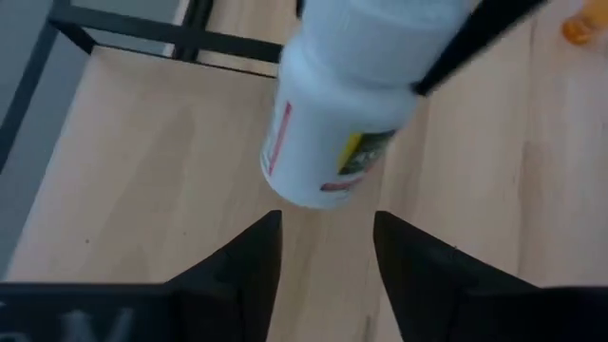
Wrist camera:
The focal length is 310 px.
Left/right direction to push the white cap near column 378, row 39 to the orange bottle: right.
the depth move for the orange bottle to reach the white cap near column 378, row 39, relative to the camera, is closer
